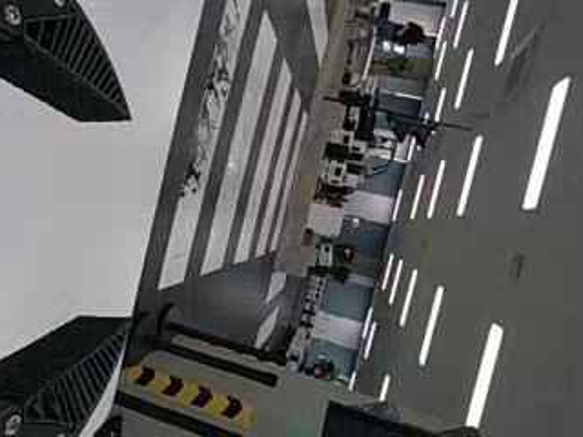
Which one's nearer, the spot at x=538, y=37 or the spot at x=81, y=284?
The spot at x=81, y=284.
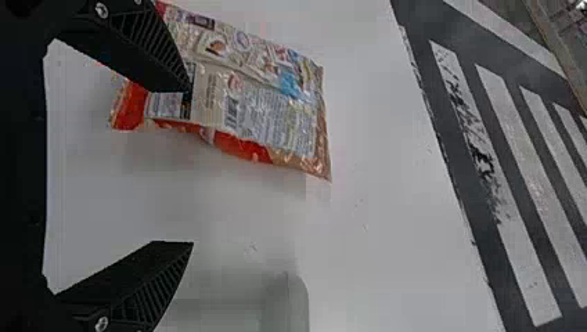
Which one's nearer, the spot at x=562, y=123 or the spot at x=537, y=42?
The spot at x=562, y=123.
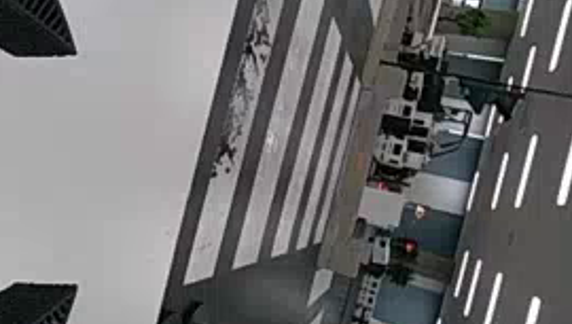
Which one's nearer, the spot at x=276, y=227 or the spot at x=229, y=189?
The spot at x=229, y=189.
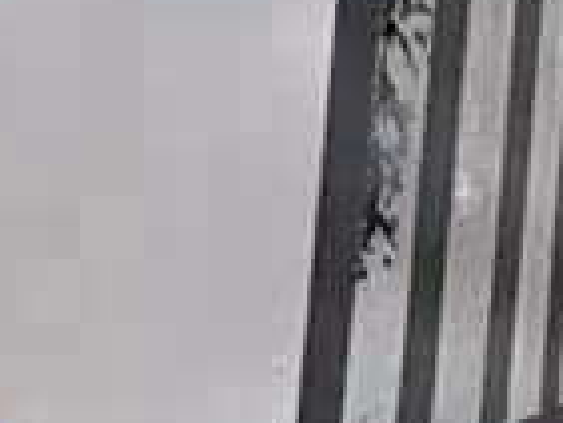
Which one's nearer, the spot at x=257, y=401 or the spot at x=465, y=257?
The spot at x=257, y=401.
